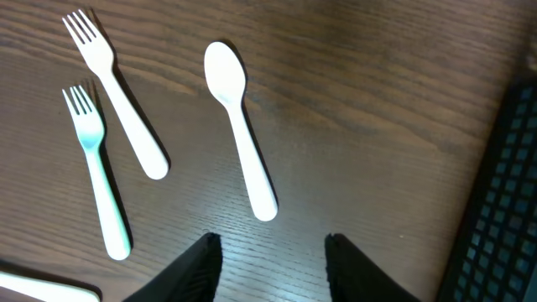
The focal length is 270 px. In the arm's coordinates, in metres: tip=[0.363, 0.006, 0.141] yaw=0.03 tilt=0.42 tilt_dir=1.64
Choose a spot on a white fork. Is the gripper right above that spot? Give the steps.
White fork: at (86, 117)
Going straight down, the gripper lands at: (272, 183)
Gap right in the image: about -0.168 m
Gap up in the image: about 0.058 m
Image right, in the arm's axes = (cos(yaw), sin(yaw)) = (cos(0.03), sin(0.03)) = (1.000, 0.030)
Image up, in the arm's axes = (-sin(yaw), cos(yaw)) = (-0.030, 1.000)
Move = gap right * image right + gap up * image up = -0.168 * (1.000, 0.030) + 0.058 * (-0.030, 1.000) = (-0.170, 0.053) m
Target = tip + move = (0.363, 0.006) + (-0.170, 0.053) = (0.193, 0.059) m
Length of the move = sqrt((-0.170)^2 + 0.053^2) = 0.178 m
Lined up (within 0.02 m)? 0.178 >= 0.02, so no
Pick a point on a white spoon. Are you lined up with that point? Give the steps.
White spoon: at (224, 72)
Going straight down, the gripper lands at: (272, 183)
Gap right in the image: about -0.042 m
Gap up in the image: about 0.097 m
Image right, in the arm's axes = (cos(yaw), sin(yaw)) = (cos(0.03), sin(0.03)) = (1.000, 0.030)
Image up, in the arm's axes = (-sin(yaw), cos(yaw)) = (-0.030, 1.000)
Move = gap right * image right + gap up * image up = -0.042 * (1.000, 0.030) + 0.097 * (-0.030, 1.000) = (-0.045, 0.096) m
Target = tip + move = (0.363, 0.006) + (-0.045, 0.096) = (0.318, 0.102) m
Length of the move = sqrt((-0.045)^2 + 0.096^2) = 0.106 m
Lined up (within 0.02 m)? 0.106 >= 0.02, so no
